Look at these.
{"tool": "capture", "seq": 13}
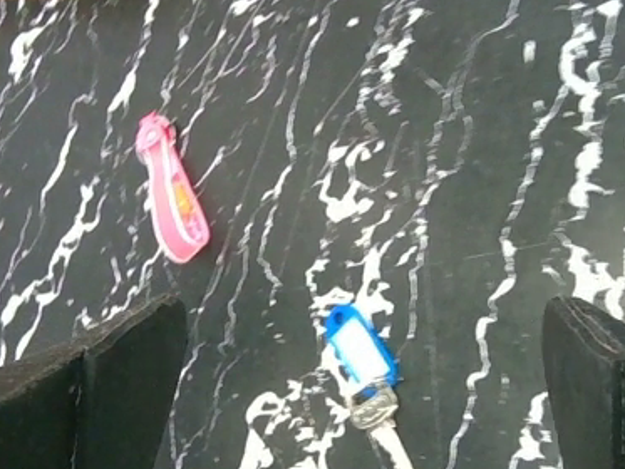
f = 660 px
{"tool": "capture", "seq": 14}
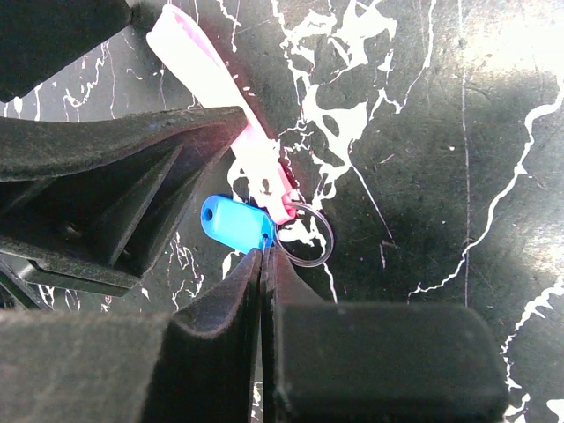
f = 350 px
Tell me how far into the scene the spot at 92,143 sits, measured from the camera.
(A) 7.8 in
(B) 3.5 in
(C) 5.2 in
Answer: (B) 3.5 in
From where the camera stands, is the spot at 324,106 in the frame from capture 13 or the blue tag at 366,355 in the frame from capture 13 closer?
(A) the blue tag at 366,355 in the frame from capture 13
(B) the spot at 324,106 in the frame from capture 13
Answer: (A) the blue tag at 366,355 in the frame from capture 13
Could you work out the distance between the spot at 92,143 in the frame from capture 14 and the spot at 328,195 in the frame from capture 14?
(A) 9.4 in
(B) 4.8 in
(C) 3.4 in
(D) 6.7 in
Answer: (C) 3.4 in
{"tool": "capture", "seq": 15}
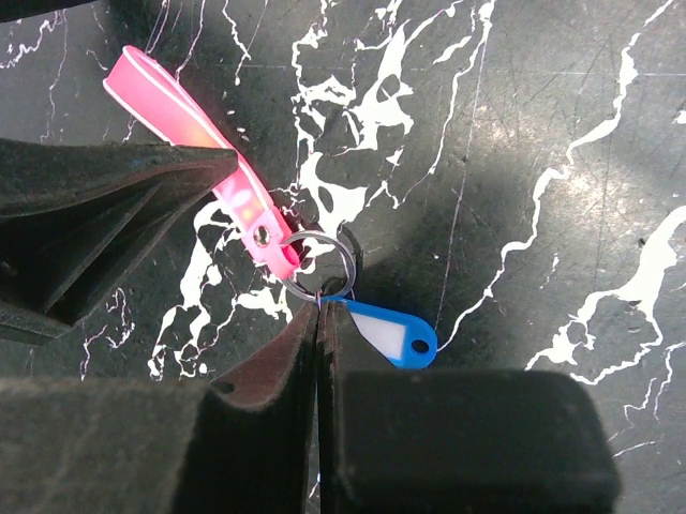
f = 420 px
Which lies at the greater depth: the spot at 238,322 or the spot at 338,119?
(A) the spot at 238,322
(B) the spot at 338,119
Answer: (A) the spot at 238,322
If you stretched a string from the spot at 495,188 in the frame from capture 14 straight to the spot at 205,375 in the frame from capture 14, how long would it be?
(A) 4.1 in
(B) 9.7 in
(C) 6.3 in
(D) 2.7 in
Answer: (A) 4.1 in
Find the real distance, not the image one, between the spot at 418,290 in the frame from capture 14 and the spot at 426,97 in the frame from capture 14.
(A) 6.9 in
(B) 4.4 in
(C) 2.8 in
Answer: (C) 2.8 in
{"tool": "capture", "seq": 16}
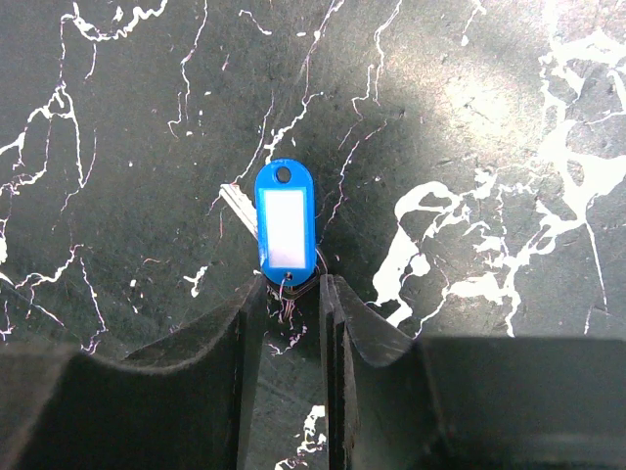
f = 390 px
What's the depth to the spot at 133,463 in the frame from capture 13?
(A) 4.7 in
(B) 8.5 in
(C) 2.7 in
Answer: (A) 4.7 in
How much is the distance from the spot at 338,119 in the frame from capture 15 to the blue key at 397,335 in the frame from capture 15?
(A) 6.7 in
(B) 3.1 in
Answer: (B) 3.1 in
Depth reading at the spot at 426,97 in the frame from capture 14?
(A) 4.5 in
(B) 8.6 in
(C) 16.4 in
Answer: (A) 4.5 in
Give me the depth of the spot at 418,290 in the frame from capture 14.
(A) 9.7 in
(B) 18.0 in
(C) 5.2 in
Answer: (C) 5.2 in
